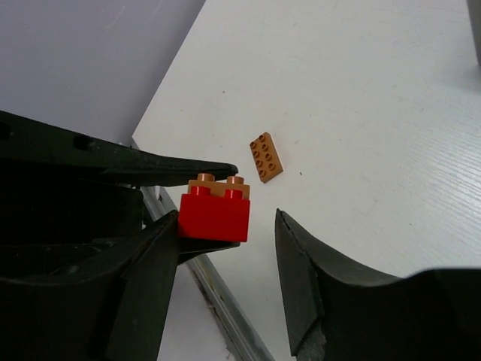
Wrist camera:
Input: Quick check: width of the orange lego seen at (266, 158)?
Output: roughly 32 millimetres
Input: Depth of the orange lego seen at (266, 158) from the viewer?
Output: 385 millimetres, roughly.
